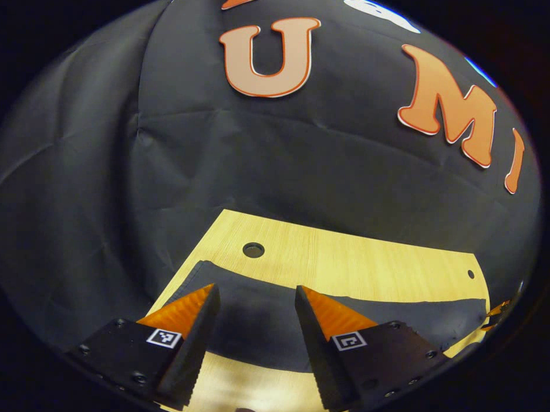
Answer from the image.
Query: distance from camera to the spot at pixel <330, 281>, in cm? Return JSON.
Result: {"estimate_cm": 42.6}
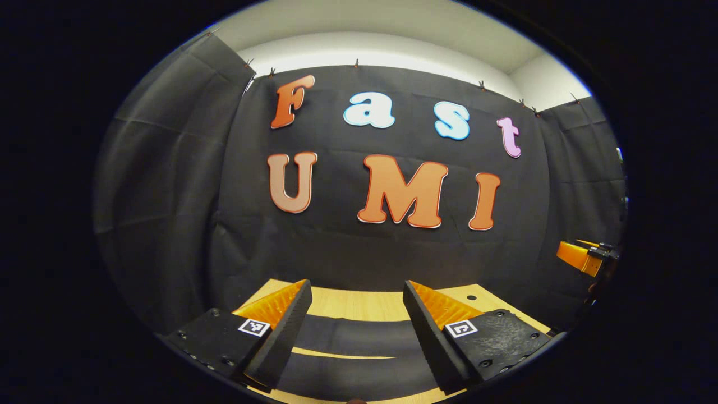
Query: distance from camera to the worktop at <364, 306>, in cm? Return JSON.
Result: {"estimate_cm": 66.9}
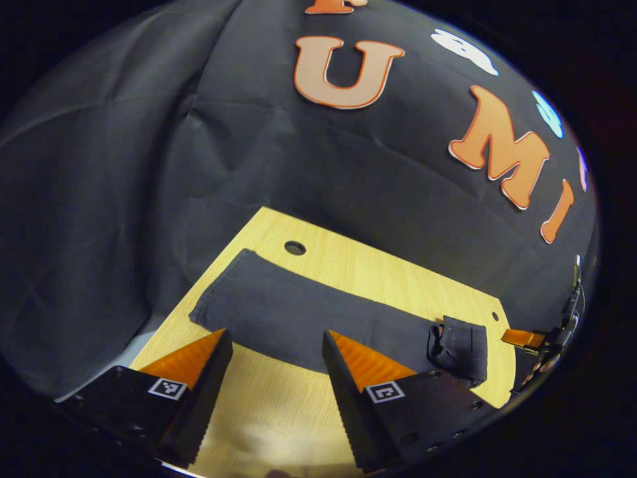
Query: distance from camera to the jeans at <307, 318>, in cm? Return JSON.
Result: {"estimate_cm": 37.8}
